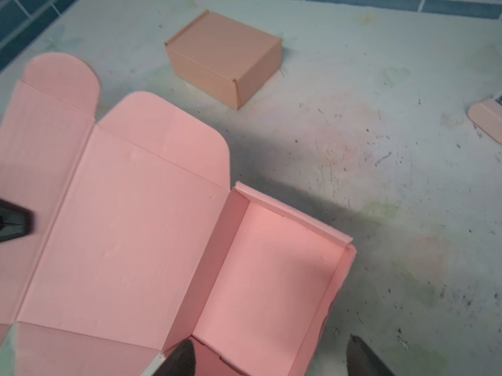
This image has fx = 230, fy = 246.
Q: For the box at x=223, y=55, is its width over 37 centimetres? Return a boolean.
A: false
